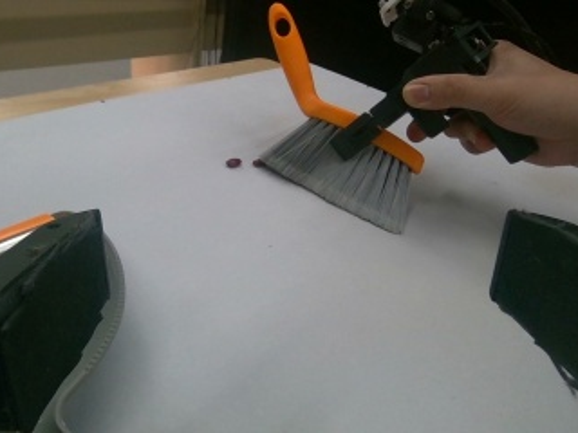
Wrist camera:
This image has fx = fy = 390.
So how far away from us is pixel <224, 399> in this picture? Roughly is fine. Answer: Approximately 19cm.
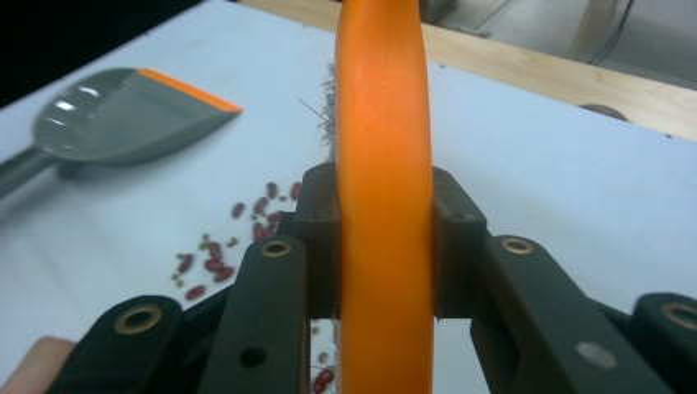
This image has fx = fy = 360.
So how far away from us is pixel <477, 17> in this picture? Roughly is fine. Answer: Approximately 173cm.
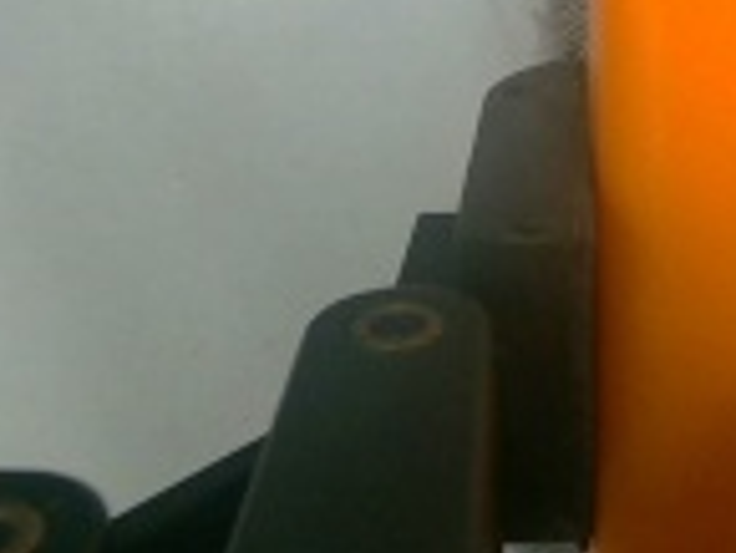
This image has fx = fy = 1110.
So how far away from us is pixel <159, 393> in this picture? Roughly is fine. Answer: Approximately 16cm.
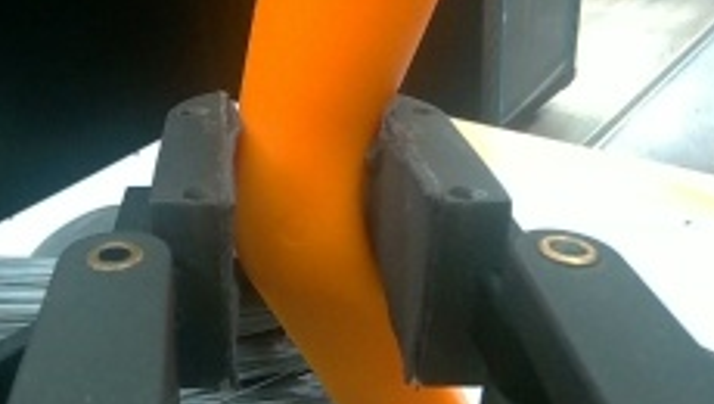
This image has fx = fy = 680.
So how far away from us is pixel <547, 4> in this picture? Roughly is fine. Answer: Approximately 187cm.
